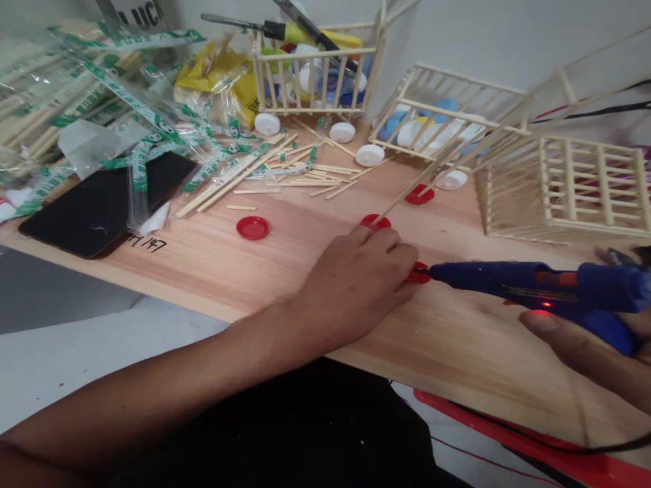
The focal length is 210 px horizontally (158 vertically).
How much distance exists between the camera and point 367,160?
266 mm

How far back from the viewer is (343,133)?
27.6 centimetres

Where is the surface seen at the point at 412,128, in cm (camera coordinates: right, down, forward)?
(9.0, -16.2, 24.1)

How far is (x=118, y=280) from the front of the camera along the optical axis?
0.566 ft

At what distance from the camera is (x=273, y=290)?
19.7 cm

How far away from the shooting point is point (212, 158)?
0.722 ft

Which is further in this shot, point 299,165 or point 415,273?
point 299,165

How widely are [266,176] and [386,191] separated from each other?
14.9 centimetres

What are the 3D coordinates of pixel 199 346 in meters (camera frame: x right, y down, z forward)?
(-0.099, 0.106, 0.157)

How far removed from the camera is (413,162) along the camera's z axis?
0.985 ft

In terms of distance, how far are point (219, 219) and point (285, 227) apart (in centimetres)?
7.1

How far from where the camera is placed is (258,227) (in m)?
0.212

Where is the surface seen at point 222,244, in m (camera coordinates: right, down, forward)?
(-0.104, 0.001, 0.205)

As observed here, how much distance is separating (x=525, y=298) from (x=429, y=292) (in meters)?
0.088

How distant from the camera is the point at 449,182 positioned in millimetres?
280

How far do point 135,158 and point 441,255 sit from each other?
0.342m

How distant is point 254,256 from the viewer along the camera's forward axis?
20.6 centimetres

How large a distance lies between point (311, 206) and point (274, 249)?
79 millimetres

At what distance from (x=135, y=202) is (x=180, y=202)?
0.040 m
